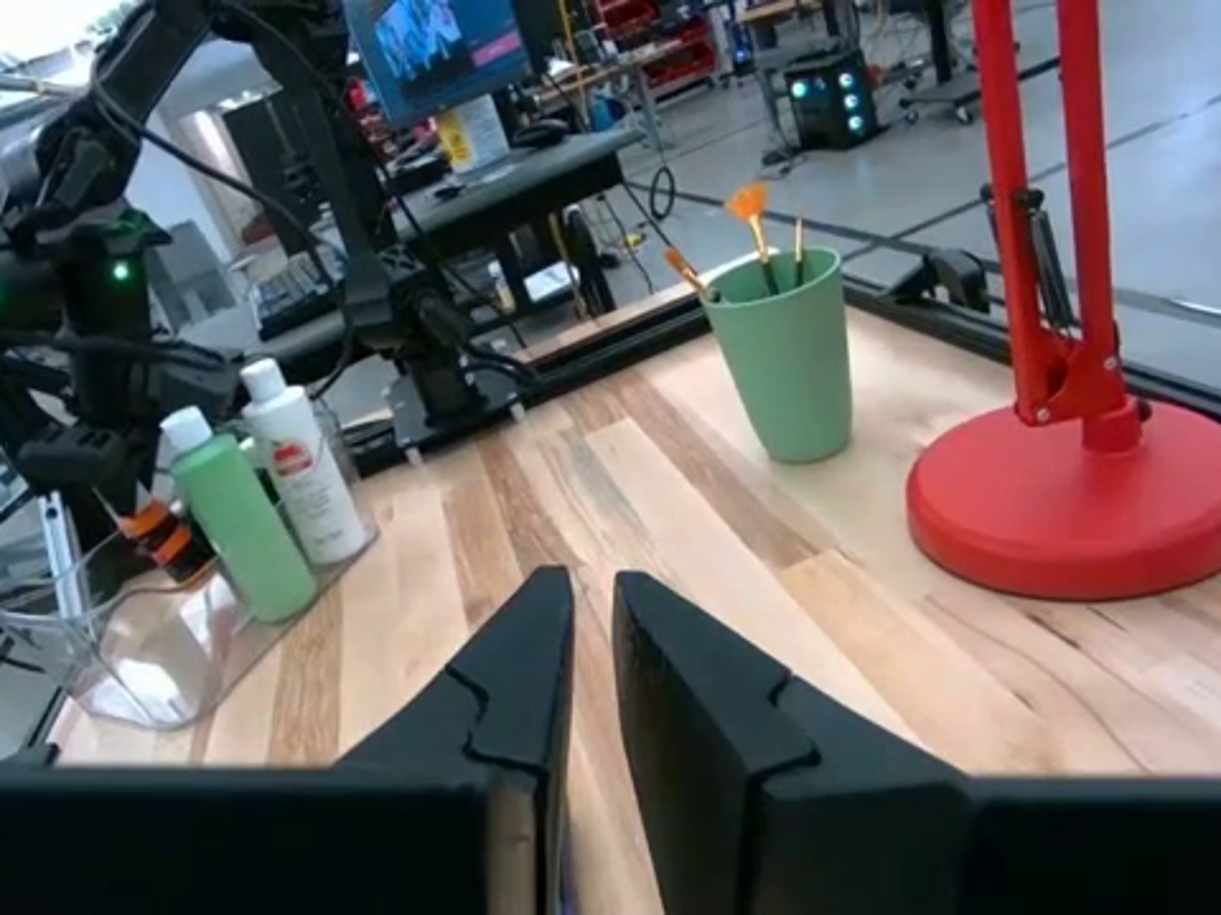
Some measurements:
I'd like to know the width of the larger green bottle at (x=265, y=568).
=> Around 46 mm
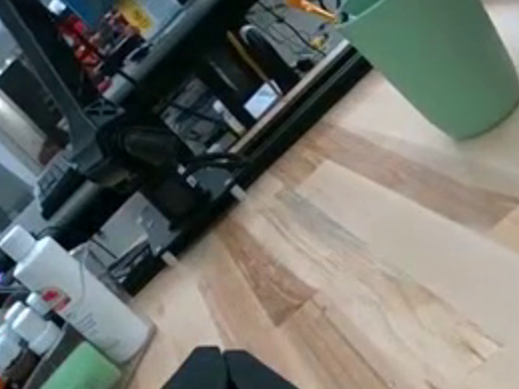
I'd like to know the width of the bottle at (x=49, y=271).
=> Around 46 mm
